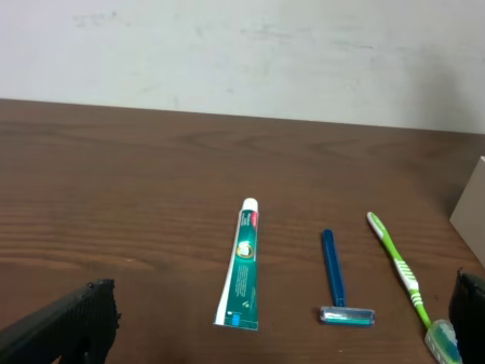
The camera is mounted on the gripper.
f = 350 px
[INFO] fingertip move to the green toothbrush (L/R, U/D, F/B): 4.9 inches right; 6.2 inches down; 4.4 inches forward.
